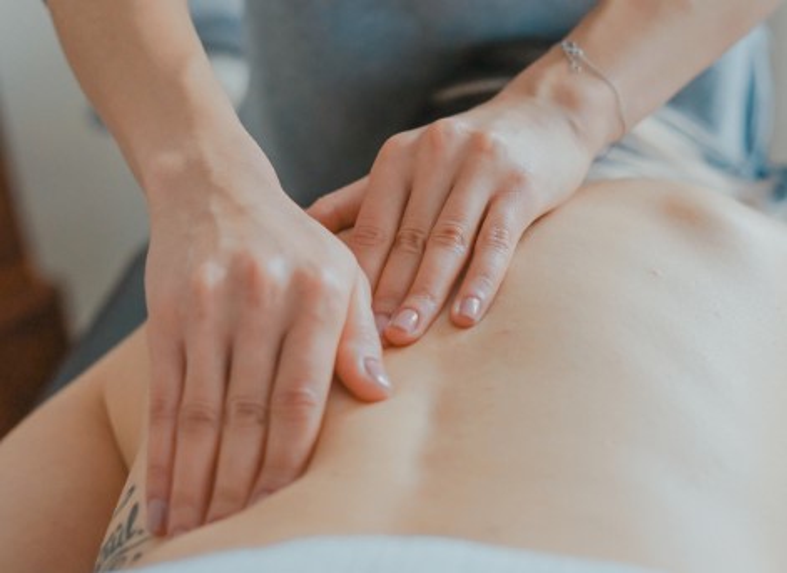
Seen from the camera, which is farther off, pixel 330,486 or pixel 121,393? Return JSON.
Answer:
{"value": "pixel 121,393"}
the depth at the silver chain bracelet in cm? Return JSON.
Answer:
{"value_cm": 87.4}
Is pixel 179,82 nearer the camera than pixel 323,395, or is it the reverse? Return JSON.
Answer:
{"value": "pixel 323,395"}
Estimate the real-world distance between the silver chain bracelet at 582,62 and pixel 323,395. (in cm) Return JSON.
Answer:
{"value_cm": 28.2}
